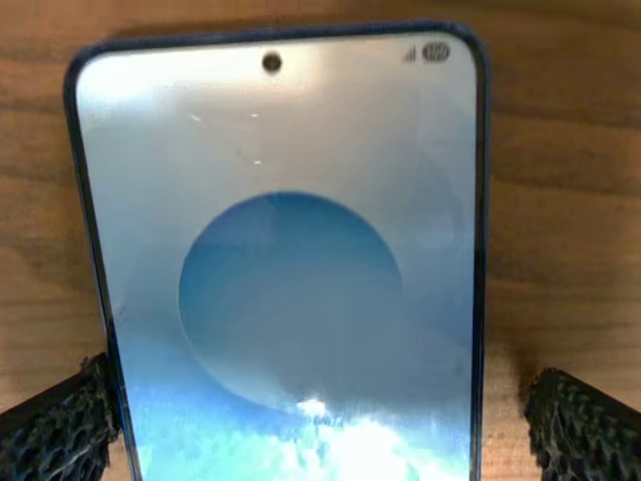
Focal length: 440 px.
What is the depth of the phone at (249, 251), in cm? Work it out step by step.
True size ≈ 7.8 cm
Edge pixels: (92, 251), (485, 251)
Size in the image = 485 - 92 = 393 px
Distance from the camera = focal length * true size / size in the image = 440 * 7.8 / 393 = 8.7 cm
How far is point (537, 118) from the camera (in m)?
0.086
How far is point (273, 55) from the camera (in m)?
0.077
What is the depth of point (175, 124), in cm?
7.9
